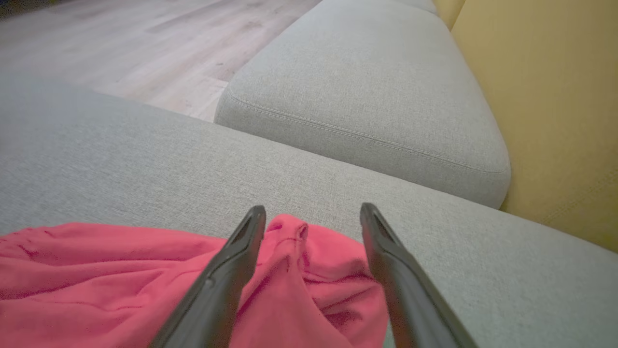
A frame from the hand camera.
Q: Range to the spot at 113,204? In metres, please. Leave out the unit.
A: 0.199
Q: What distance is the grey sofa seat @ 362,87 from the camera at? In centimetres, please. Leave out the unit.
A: 44.5
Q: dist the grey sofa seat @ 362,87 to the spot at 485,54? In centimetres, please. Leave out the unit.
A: 52.9
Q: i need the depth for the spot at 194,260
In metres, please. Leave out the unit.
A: 0.140
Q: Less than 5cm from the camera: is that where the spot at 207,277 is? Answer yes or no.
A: no
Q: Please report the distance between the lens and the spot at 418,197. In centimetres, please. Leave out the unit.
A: 26.3
